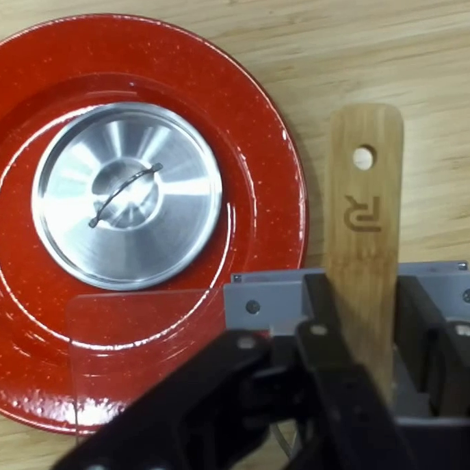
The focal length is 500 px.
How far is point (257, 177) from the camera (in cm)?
31.2
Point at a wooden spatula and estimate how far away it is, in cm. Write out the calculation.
Pixel: (361, 190)
Endpoints: (324, 250), (397, 253)
Span in pixels = √((397 − 324)² + (253 − 250)²) = 73 px
Real span ≈ 2.3 cm
Distance from the camera = focal length × real span / span in pixels = 500 × 2.3 / 73 = 15.8 cm
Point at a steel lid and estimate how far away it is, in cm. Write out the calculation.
Pixel: (127, 189)
Endpoints: (58, 263), (194, 128)
Span in pixels = √((194 − 58)² + (263 − 128)²) = 192 px
Real span ≈ 12.0 cm
Distance from the camera = focal length × real span / span in pixels = 500 × 12.0 / 192 = 31.2 cm
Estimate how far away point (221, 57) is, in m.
0.310
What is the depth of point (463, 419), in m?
0.102
